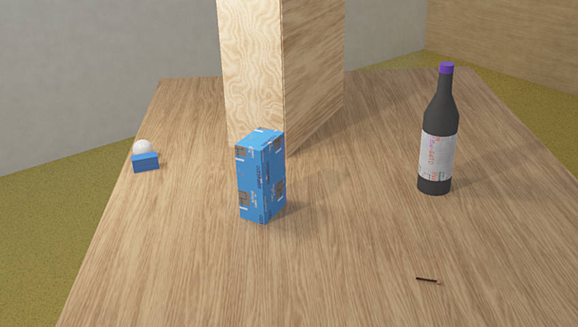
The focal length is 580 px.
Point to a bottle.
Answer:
(439,137)

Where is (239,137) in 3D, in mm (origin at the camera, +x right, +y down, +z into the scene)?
(-130, -69, 1523)

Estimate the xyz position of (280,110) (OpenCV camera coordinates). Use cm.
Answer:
(-2.1, -13.2, 142.2)

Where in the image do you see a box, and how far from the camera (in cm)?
[261,174], 116.9 cm

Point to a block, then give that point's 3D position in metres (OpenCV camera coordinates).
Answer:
(144, 162), at (-0.358, -0.003, 1.435)

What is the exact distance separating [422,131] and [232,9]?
526 mm

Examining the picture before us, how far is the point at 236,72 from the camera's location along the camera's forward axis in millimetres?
1434

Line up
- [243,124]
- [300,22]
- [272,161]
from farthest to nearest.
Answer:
[243,124]
[300,22]
[272,161]

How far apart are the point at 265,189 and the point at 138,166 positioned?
40.6cm

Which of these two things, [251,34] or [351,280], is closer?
[351,280]

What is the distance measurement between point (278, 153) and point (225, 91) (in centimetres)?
34.1

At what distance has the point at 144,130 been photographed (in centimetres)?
165.7

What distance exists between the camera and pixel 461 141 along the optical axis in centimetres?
154.6

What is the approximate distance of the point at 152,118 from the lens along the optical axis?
1727 millimetres

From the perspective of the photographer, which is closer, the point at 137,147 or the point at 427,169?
the point at 427,169

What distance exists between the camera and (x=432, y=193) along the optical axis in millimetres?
1310

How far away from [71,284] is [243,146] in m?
1.657

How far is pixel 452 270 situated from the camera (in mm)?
1083

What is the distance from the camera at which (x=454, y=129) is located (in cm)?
124.0

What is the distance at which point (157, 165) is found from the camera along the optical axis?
1.451 meters
